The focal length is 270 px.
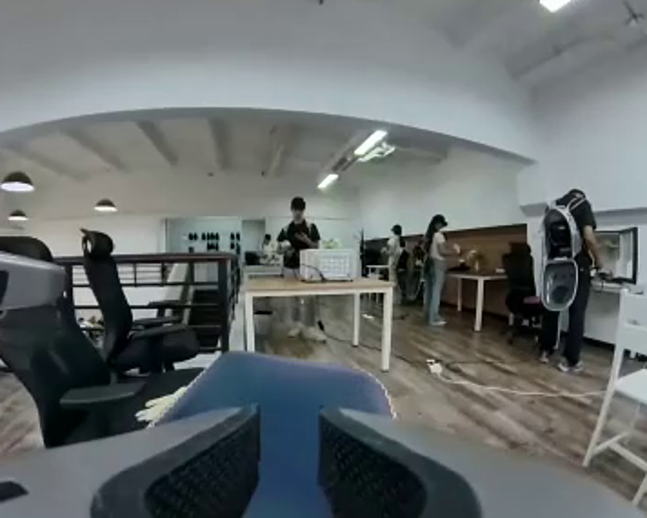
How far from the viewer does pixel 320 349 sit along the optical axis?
2756mm

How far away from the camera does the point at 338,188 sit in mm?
5569

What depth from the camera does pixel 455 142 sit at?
260.6cm

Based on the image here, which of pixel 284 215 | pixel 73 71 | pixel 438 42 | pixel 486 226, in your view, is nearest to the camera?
pixel 73 71

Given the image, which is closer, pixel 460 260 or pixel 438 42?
pixel 438 42

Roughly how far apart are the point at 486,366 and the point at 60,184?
757.1 centimetres

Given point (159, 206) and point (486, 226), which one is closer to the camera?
point (486, 226)

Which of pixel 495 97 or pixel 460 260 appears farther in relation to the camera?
pixel 460 260

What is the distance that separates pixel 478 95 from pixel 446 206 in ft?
7.851

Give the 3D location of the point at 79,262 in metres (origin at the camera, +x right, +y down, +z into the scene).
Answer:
(-1.764, 0.009, 1.551)

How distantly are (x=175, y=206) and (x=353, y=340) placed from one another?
4.212 metres

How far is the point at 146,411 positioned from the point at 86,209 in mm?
5759

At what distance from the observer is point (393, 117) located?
7.374ft

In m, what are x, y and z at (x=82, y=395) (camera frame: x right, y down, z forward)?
(-0.588, 0.336, 0.483)

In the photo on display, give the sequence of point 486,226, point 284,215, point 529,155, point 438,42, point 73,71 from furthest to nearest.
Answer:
1. point 284,215
2. point 486,226
3. point 529,155
4. point 438,42
5. point 73,71

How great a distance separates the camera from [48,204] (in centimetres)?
405.9

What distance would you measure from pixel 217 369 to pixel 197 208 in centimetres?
522.7

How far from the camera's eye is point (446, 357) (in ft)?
8.090

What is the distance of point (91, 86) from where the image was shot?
4.975 ft

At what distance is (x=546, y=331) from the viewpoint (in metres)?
2.185

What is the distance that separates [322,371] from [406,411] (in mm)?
1523

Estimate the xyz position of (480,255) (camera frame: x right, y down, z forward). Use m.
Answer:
(2.490, -0.072, 4.103)

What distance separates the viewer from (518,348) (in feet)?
8.385
